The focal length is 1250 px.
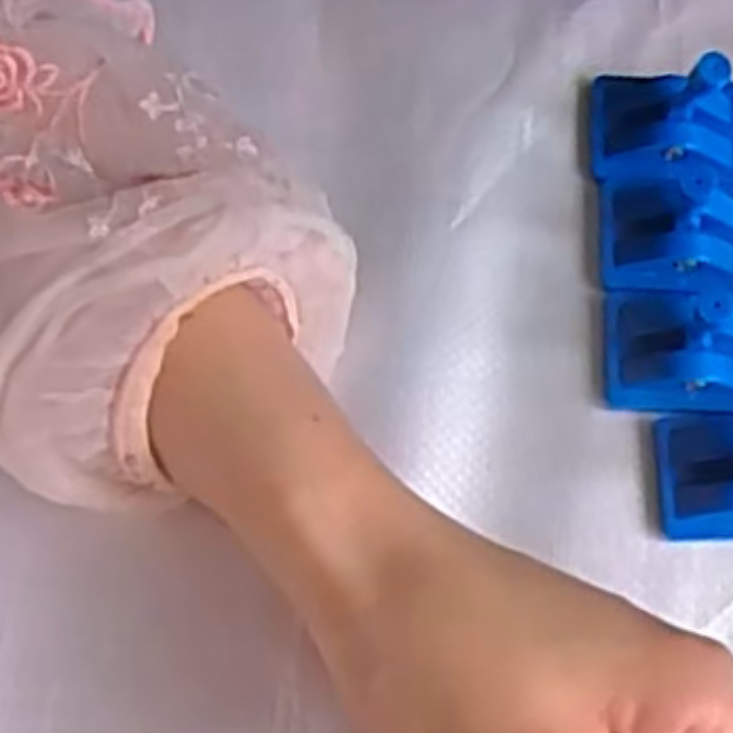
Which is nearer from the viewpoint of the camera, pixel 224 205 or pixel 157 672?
pixel 224 205

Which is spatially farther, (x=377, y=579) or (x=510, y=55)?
(x=510, y=55)

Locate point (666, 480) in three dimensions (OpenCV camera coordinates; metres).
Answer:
(0.082, 0.031, 0.342)

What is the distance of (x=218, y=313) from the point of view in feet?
0.983

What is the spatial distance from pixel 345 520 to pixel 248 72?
16.5cm

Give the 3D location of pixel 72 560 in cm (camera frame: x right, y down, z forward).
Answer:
(-7.6, 5.0, 33.7)

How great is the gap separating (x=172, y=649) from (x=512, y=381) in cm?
11.5

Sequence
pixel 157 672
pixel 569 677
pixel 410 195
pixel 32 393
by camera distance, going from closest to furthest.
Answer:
1. pixel 569 677
2. pixel 32 393
3. pixel 157 672
4. pixel 410 195

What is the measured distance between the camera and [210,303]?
0.979 ft

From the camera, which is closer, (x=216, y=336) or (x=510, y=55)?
(x=216, y=336)

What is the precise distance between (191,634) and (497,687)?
0.337 ft

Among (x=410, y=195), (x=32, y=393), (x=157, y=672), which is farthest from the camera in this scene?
(x=410, y=195)

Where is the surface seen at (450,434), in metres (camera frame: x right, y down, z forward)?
(0.023, 0.018, 0.346)

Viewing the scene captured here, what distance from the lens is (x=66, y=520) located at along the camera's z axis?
0.341 m

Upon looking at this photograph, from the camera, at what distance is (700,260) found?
34.7 centimetres

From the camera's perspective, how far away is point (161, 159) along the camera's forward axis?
1.011ft

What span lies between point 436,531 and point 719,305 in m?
0.118

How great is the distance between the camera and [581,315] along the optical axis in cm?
35.9

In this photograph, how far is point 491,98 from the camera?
0.376m

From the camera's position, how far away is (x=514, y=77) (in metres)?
0.378

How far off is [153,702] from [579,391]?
14.0 centimetres

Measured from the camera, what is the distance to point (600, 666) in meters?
0.262

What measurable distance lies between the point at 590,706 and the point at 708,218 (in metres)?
0.153
